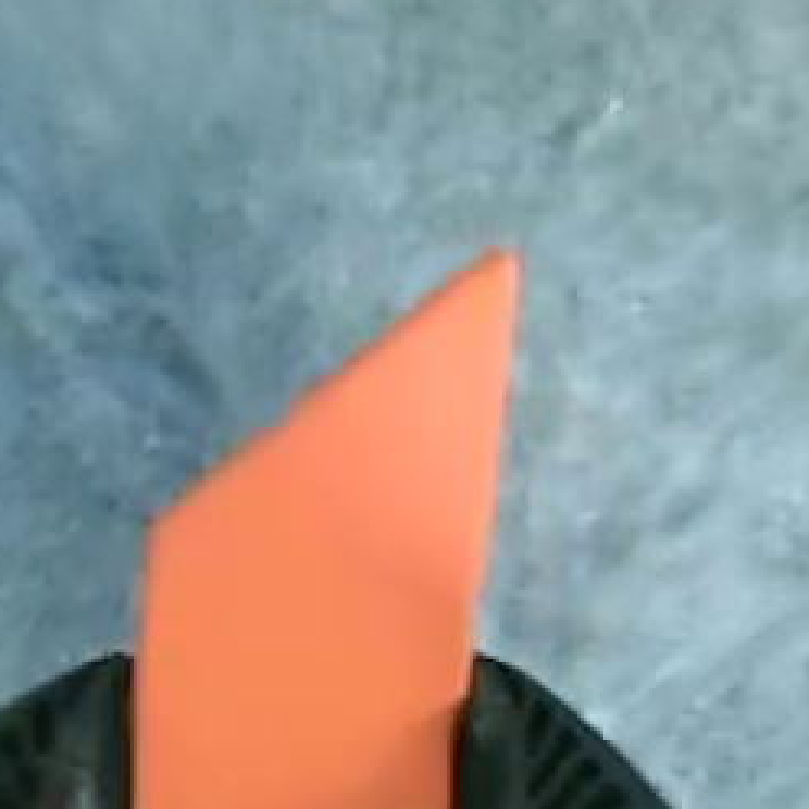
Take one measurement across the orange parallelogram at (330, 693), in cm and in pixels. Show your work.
Real size ≈ 2.5 cm
Edges: (139, 672), (457, 708)
Size in pixels = √((457 − 139)² + (708 − 672)²) = 320 px
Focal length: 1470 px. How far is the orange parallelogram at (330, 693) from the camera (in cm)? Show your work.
Distance = focal length × real size ÷ size in pixels = 1470 × 2.5 ÷ 320 = 11.5 cm
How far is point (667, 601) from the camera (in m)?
0.156
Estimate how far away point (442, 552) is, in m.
0.111
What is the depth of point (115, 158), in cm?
14.8
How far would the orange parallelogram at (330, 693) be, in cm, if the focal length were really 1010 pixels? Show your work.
Distance = focal length × real size ÷ size in pixels = 1010 × 2.5 ÷ 320 = 7.9 cm
